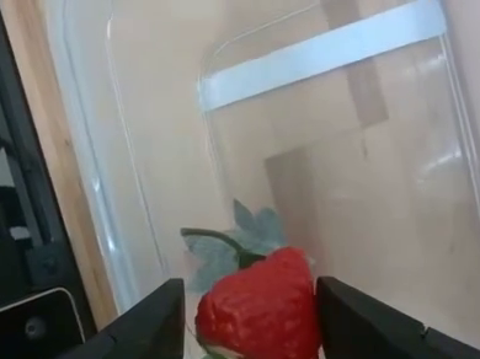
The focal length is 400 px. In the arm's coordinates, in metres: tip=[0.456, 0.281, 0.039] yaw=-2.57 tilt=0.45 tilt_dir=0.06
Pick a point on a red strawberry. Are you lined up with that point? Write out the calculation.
Red strawberry: at (262, 312)
Spot straight below the gripper: (250, 291)
Error right in the picture ≈ 0.006 m
Error up in the picture ≈ -0.002 m
Picture right, in the arm's axes = (cos(yaw), sin(yaw)) = (cos(-2.57), sin(-2.57)) = (-0.841, -0.541)
Picture up, in the arm's axes = (-sin(yaw), cos(yaw)) = (0.541, -0.841)
Move = error right · picture right + error up · picture up = 0.006 · (-0.841, -0.541) + (-0.002) · (0.541, -0.841) = (-0.006, -0.002) m
Goal = tip + move = (0.456, 0.281) + (-0.006, -0.002) = (0.450, 0.279) m
Length of the move = √((-0.006)² + (-0.002)²) = 0.006 m
Lined up (within 0.02 m)? 0.006 < 0.02, so yes
